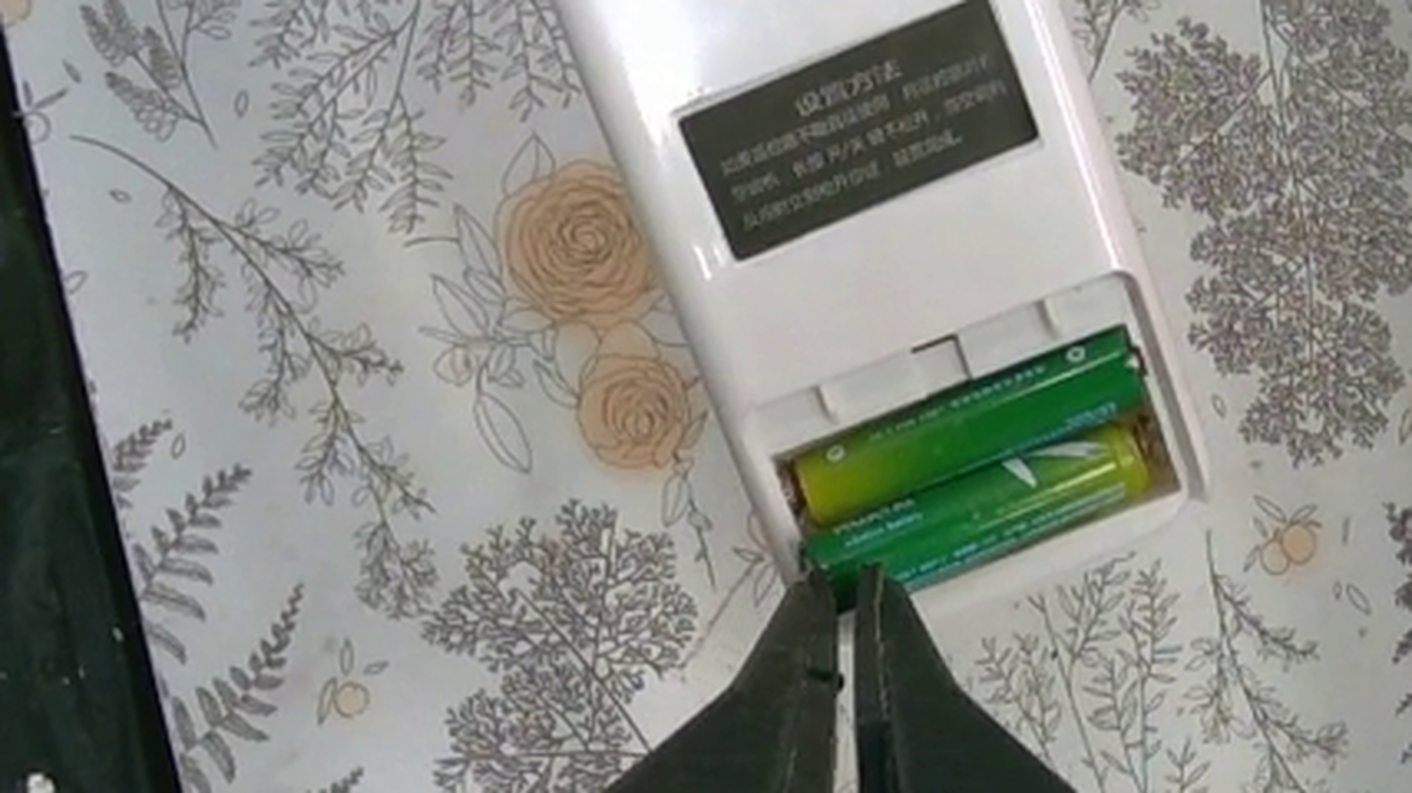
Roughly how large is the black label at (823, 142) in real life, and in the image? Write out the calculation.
Actual size ≈ 3.5 cm
Edges: (709, 189), (1009, 66)
Size in the image = √((1009 − 709)² + (189 − 66)²) = 324 px
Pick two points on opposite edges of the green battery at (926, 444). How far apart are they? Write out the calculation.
Actual size ≈ 4.1 cm
Edges: (798, 492), (1136, 366)
Size in the image = √((1136 − 798)² + (492 − 366)²) = 361 px
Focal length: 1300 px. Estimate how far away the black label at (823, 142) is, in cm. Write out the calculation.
Depth = focal length × actual size / size in the image = 1300 × 3.5 / 324 = 14.0 cm
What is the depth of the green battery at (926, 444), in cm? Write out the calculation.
Depth = focal length × actual size / size in the image = 1300 × 4.1 / 361 = 14.8 cm
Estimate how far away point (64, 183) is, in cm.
28.6
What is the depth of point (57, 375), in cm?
28.5
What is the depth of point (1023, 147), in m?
0.14
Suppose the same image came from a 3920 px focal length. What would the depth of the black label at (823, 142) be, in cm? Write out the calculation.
Depth = focal length × actual size / size in the image = 3920 × 3.5 / 324 = 42.3 cm
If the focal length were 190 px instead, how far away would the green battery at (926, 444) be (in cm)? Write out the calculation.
Depth = focal length × actual size / size in the image = 190 × 4.1 / 361 = 2.2 cm
